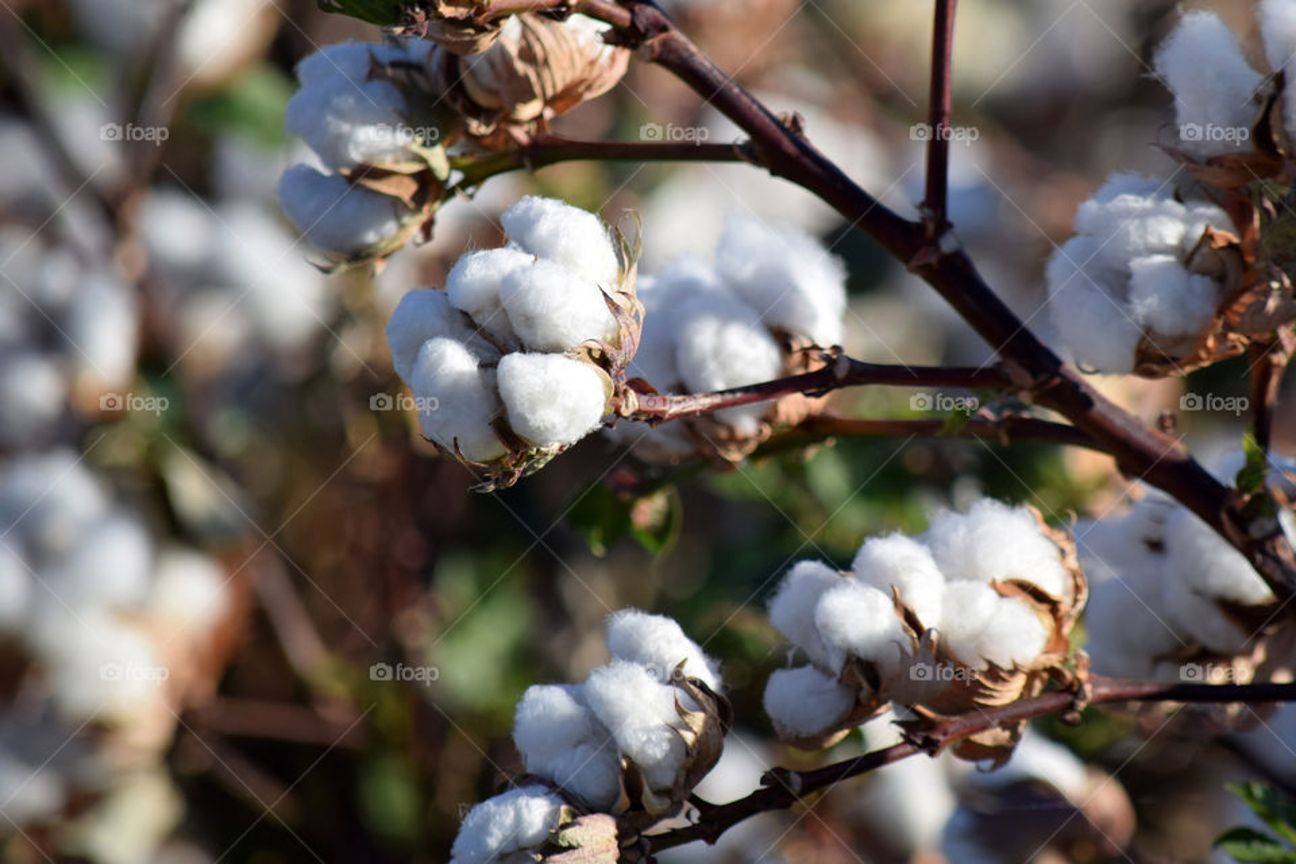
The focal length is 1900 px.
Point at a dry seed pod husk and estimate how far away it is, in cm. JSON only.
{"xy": [528, 76], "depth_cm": 46.0}
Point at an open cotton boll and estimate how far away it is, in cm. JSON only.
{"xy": [1207, 83], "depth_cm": 44.6}
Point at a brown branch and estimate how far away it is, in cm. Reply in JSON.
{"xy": [820, 386], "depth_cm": 43.2}
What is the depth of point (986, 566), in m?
0.448
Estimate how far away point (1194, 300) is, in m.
0.454
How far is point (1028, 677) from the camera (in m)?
0.444
